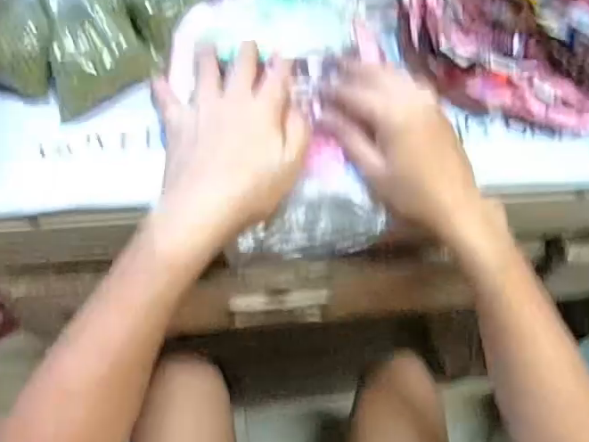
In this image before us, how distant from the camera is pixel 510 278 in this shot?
0.328 meters

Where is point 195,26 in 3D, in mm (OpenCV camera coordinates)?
(-77, -151, 402)

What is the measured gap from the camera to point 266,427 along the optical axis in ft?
3.233

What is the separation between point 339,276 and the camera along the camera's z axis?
45.3 centimetres

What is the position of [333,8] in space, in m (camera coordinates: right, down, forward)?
(0.031, -0.175, 0.427)

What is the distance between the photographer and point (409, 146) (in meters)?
0.325

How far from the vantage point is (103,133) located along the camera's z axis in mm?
372

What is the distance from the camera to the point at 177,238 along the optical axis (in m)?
0.306

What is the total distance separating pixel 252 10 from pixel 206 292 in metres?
0.239

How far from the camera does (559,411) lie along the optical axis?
1.018ft

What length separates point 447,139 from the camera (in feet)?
1.105

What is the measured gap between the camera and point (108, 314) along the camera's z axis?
296mm

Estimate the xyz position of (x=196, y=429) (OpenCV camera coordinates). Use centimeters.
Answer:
(-10.4, 21.9, 54.0)

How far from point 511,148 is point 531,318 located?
5.84 inches
